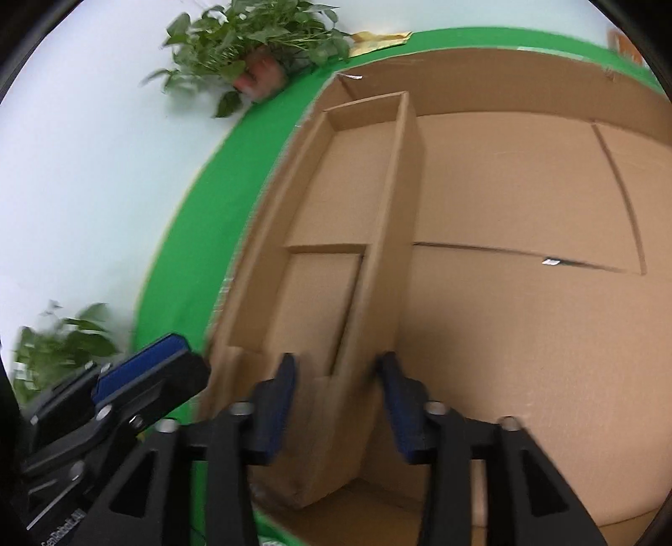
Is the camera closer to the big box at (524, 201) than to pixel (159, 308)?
yes
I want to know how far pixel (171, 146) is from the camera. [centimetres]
Somewhere near 48.1 cm.
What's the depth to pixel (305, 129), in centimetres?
Roughly 18.2 cm from the viewpoint.
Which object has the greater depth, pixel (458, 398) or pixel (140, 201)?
pixel (140, 201)
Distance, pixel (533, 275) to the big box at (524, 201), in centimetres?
That's roughly 5.5 cm.
